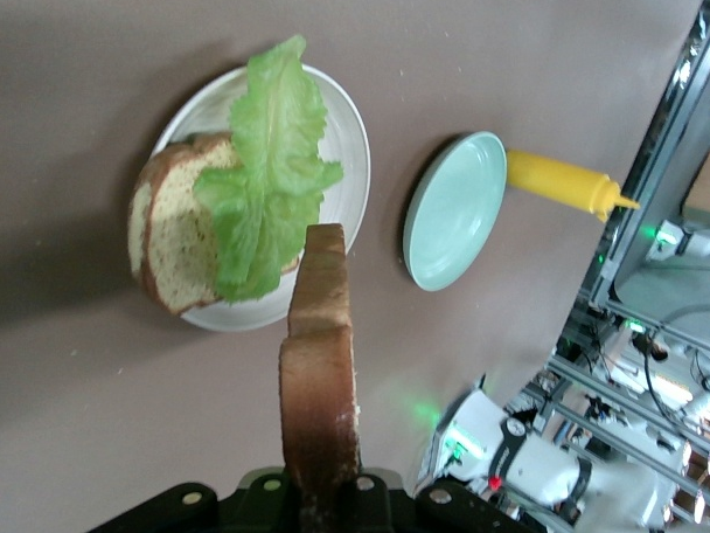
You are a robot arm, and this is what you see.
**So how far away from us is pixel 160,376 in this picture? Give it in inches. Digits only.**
13.9

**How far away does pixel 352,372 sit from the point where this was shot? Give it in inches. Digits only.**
4.4

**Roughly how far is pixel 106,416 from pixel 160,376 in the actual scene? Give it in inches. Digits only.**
1.8

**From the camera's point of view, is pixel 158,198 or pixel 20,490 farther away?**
pixel 20,490

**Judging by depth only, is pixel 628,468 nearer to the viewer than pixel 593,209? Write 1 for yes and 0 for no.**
0

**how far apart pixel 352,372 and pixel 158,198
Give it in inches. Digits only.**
7.2

